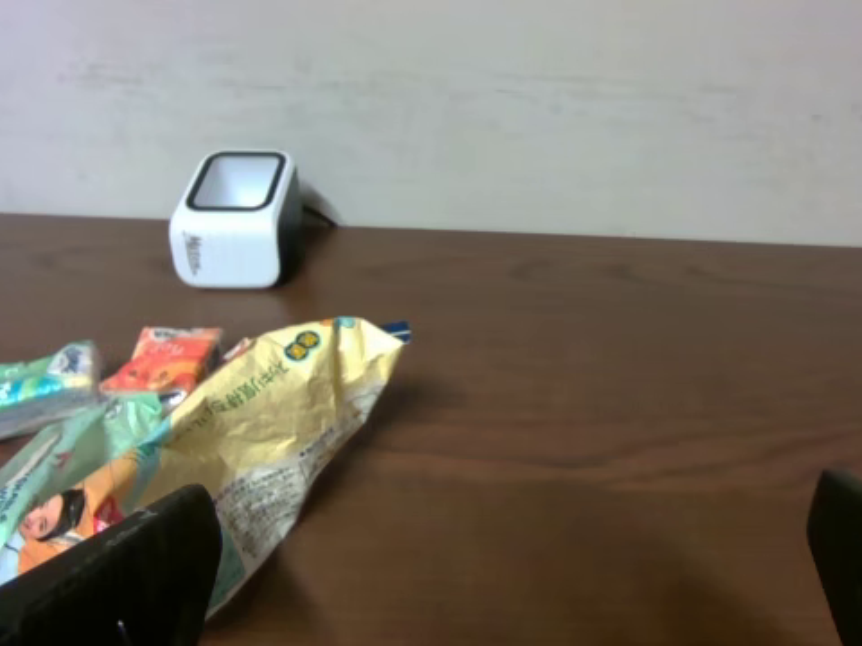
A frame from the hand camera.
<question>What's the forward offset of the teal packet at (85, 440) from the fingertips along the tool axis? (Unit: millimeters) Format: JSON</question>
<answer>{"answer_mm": 157}</answer>
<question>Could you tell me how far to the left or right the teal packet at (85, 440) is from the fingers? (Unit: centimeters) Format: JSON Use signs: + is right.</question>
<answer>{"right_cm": -20.2}</answer>
